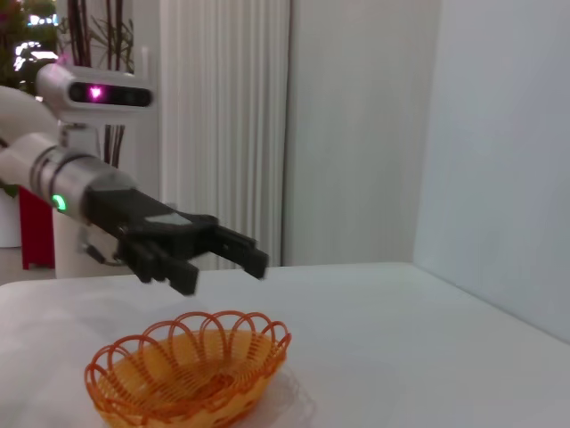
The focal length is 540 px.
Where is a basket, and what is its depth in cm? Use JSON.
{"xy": [199, 378], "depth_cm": 42.9}
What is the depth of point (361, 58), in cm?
129.4
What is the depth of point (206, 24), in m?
1.695
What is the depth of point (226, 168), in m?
1.811
